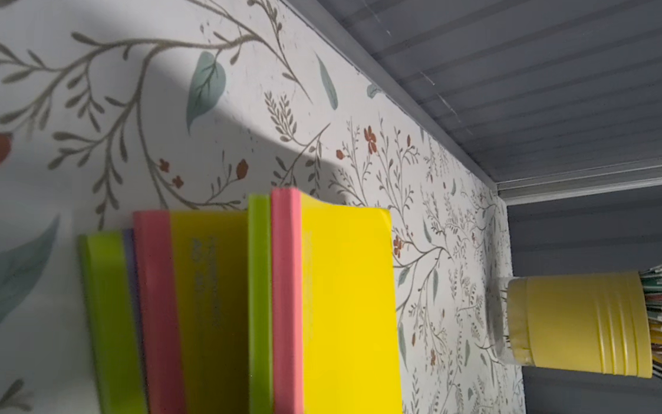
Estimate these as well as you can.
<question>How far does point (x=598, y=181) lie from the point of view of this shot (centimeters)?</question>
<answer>78.2 cm</answer>
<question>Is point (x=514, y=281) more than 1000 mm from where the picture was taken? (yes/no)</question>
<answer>No</answer>
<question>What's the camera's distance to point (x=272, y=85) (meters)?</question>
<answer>0.186 m</answer>
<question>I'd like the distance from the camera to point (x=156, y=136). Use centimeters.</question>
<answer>12.5 cm</answer>
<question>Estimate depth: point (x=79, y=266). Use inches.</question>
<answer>3.8 in</answer>
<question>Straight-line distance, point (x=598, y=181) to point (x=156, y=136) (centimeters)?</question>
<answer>84.2 cm</answer>
